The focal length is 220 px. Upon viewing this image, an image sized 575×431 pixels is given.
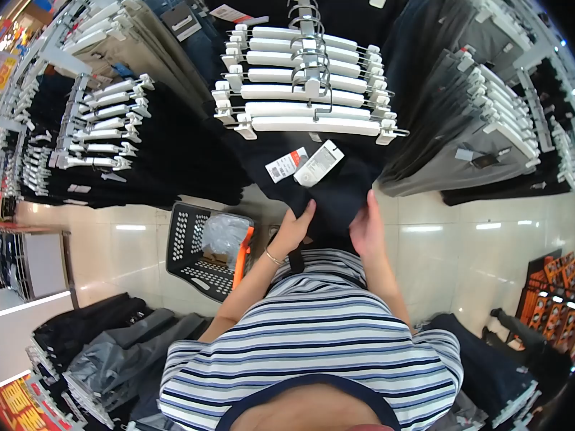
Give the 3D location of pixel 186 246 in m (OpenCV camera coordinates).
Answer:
(-0.577, 0.180, 1.174)

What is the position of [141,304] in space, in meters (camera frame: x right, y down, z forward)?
(-1.330, 0.820, 1.586)

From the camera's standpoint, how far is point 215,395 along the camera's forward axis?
0.532 ft

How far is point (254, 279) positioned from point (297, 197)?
0.576ft

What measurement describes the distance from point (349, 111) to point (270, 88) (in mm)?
128

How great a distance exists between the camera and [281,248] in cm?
40.2

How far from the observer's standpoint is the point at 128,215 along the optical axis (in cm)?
159.6

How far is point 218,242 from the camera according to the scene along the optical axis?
137.9 cm

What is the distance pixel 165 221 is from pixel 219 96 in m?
1.52

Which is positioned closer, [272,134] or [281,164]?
[272,134]

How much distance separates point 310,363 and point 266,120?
329mm

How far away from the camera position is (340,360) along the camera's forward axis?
0.623 feet

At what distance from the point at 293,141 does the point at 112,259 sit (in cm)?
228.4

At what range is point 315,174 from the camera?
0.43 m

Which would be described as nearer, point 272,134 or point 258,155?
point 272,134

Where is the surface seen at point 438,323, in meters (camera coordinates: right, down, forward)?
(1.232, 0.859, 1.322)

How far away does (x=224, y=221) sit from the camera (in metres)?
1.36

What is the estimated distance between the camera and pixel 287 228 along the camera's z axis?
1.301ft

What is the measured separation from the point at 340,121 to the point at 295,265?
12.05 inches

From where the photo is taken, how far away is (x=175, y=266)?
3.438 ft
